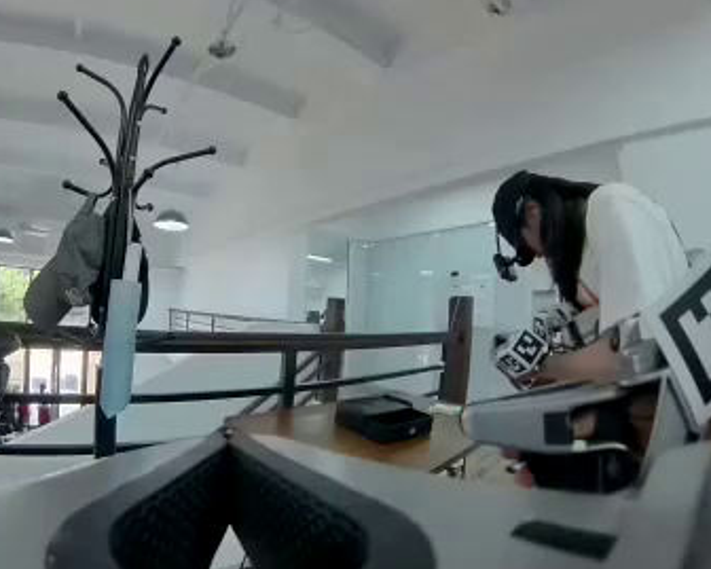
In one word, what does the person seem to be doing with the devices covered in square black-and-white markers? Handling
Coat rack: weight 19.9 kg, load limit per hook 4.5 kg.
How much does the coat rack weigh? The coat rack weighs 19.9 kg.
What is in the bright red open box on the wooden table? The open box is black, not red.
Can you tell how far the grey garment at (x=68, y=276) is from the camera? Reply in plain English. Looking through the camera, the grey garment at (x=68, y=276) is about 1.5 ft away.
What's the camera depth reading for the surface at (x=185, y=125)? Reply in plain English. The surface at (x=185, y=125) has a depth from the camera of 12.1 ft.
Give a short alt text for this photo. Person bending over beside a coat rack indoors
